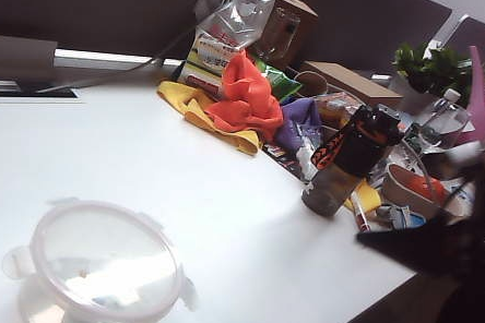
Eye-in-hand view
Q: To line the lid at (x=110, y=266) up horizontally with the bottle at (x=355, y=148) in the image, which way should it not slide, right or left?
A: Left.
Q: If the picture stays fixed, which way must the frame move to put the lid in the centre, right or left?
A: Left.
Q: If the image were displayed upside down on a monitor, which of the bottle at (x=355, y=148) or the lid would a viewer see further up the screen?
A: The lid.
